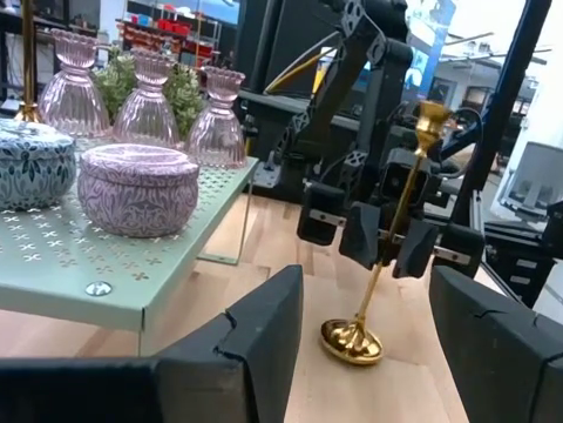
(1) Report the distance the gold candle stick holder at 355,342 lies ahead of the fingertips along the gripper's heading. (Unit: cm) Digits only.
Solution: 22.8
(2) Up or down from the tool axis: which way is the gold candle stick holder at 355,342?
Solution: down
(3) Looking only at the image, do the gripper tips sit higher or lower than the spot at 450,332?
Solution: higher
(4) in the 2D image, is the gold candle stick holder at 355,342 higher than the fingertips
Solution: no
